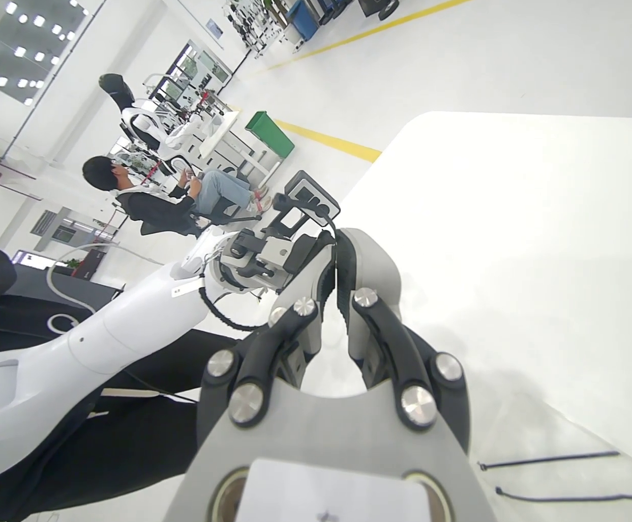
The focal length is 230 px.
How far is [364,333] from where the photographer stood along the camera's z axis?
86 mm

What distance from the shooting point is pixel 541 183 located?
25.5cm

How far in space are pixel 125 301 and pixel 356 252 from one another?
1.072 ft

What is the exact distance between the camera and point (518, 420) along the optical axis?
203 mm

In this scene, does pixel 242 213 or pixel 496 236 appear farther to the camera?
pixel 242 213

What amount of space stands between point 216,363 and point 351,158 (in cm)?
184.4

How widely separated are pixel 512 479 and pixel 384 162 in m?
0.476

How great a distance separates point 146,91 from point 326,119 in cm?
482.6

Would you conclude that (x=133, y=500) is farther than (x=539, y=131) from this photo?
Yes

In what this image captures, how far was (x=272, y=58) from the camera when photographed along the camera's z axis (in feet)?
15.212

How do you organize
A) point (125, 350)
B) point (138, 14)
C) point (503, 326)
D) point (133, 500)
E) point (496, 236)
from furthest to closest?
1. point (138, 14)
2. point (133, 500)
3. point (125, 350)
4. point (496, 236)
5. point (503, 326)

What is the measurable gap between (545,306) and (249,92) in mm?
5885

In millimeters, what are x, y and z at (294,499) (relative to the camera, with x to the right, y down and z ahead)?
(-4, 44, 46)

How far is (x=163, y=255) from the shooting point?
3717 millimetres

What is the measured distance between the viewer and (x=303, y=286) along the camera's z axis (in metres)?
0.100

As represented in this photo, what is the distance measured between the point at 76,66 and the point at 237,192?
5327 millimetres

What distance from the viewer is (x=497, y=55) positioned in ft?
3.783

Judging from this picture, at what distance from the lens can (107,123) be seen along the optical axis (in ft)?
15.539

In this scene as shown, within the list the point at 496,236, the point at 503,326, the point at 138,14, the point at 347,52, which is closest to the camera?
the point at 503,326

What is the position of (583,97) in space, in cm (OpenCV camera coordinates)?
(112.2, -68.5, 79.8)

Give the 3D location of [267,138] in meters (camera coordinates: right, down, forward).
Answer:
(-0.494, -1.286, 2.300)

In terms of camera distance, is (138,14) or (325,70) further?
(138,14)

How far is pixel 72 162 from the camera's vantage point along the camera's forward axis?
4743 millimetres
